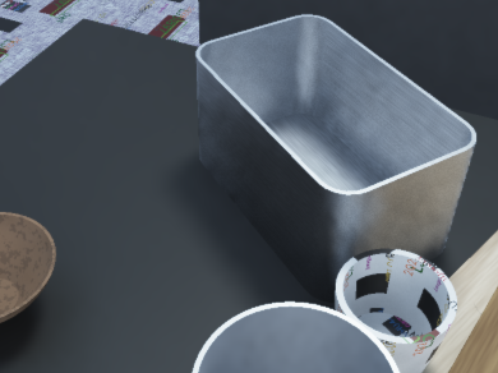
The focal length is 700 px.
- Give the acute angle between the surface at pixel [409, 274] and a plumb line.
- 6°
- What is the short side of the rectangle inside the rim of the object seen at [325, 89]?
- 105 millimetres
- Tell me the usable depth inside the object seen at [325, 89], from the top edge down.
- 90 millimetres
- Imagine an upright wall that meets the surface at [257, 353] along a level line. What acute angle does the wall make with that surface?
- 8°
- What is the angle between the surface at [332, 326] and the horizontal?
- 89°
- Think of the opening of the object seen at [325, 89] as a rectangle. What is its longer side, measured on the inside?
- 175 millimetres
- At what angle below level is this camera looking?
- 43°
